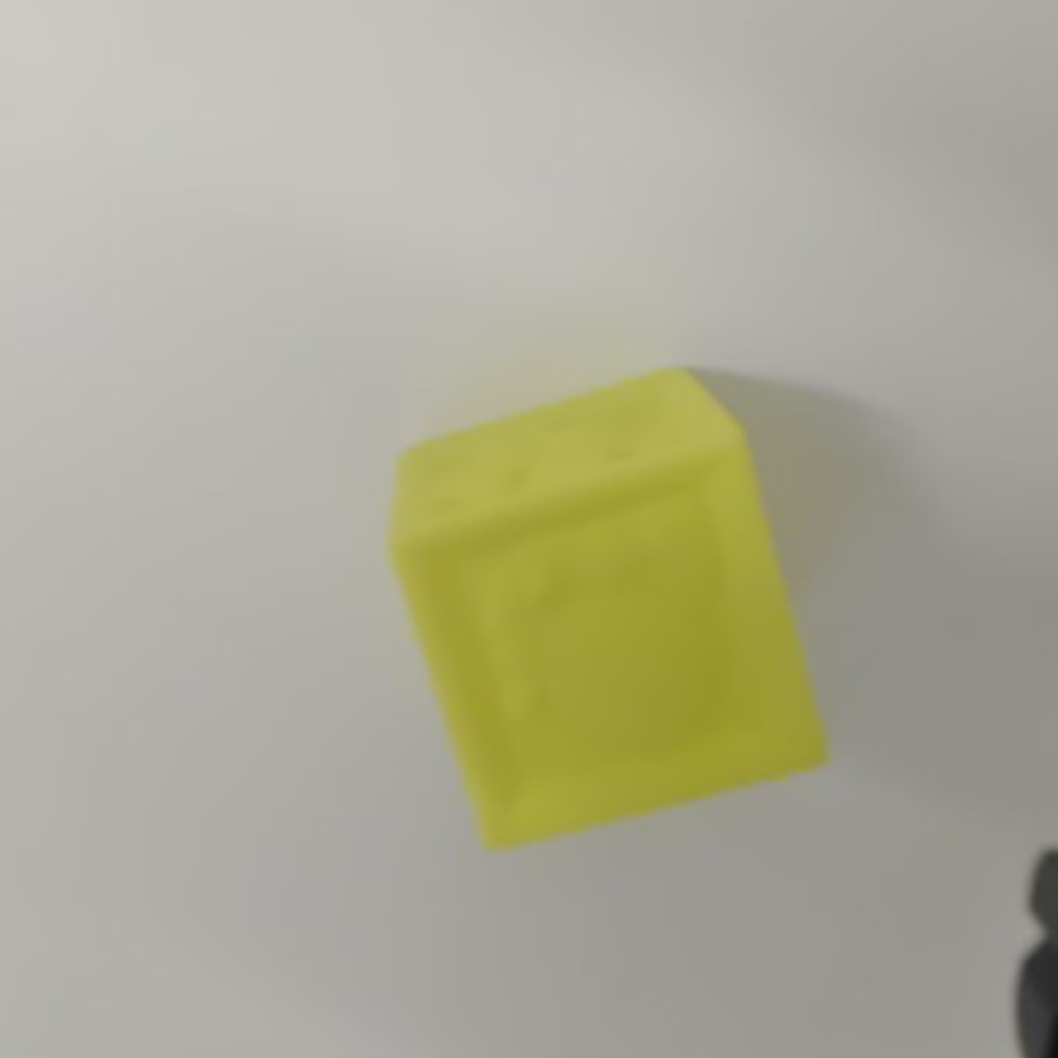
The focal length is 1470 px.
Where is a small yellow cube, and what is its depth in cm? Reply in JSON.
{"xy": [584, 546], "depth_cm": 21.8}
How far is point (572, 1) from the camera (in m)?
0.243
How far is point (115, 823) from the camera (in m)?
0.279
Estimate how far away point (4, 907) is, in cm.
28.3
